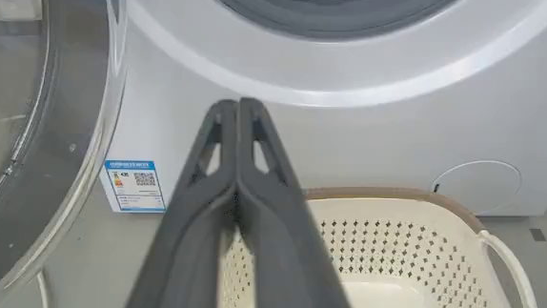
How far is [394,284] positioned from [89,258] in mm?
416

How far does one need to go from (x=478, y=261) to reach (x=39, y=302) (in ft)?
1.77

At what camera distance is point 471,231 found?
0.53 meters

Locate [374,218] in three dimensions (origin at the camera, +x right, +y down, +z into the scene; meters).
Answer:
(0.118, 0.076, 0.579)

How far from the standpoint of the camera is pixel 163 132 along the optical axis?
1.853 feet

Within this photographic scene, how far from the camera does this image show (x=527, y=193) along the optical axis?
641 mm

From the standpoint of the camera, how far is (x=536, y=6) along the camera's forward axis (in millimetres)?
455

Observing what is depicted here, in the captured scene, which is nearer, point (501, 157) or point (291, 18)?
point (291, 18)

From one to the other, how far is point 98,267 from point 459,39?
548 millimetres

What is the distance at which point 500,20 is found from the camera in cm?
46.9

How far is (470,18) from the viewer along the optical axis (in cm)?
46.8

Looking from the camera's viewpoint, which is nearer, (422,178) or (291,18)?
(291,18)

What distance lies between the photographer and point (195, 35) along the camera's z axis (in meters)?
0.48

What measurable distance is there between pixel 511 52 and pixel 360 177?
9.23 inches

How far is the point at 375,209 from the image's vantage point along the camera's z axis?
570mm

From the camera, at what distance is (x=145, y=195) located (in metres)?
0.66

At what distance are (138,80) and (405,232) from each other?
14.26 inches

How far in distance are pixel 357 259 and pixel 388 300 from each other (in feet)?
0.20

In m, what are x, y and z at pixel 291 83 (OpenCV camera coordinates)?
(0.019, -0.080, 0.527)

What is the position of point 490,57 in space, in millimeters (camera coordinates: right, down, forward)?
(225, -100, 487)
